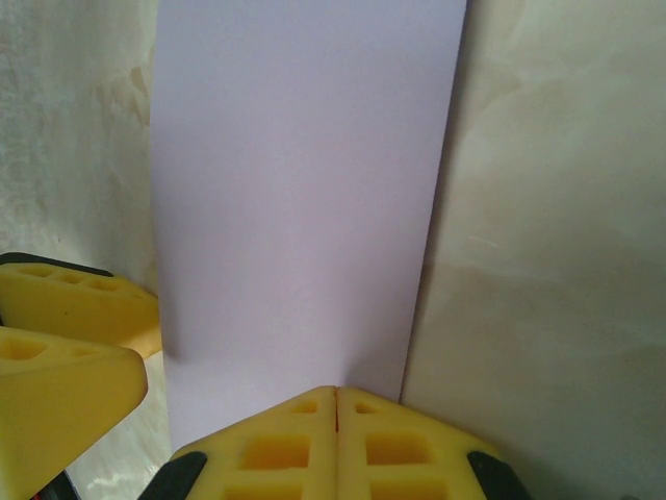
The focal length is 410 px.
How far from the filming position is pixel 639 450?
0.056 m

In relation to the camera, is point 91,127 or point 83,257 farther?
point 83,257

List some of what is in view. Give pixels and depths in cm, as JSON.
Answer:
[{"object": "paper", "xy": [302, 188], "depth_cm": 9.3}]

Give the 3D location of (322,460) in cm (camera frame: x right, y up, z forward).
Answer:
(-0.2, -3.1, 6.2)

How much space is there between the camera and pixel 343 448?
2.58 inches

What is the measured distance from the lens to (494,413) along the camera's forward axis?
0.230 feet

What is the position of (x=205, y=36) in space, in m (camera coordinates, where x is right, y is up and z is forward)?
(-0.035, 0.059, 0.110)

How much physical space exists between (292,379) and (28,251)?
29.7 centimetres

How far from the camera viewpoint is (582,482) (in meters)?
0.062

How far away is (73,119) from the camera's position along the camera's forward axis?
196 millimetres

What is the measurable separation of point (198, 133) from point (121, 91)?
0.060 metres

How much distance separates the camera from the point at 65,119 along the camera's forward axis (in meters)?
0.204

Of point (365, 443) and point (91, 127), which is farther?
point (91, 127)

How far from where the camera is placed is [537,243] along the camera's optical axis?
0.202 ft

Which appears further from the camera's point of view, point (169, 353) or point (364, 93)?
point (169, 353)

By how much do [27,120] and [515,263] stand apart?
30.4 centimetres

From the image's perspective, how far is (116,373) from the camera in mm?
108
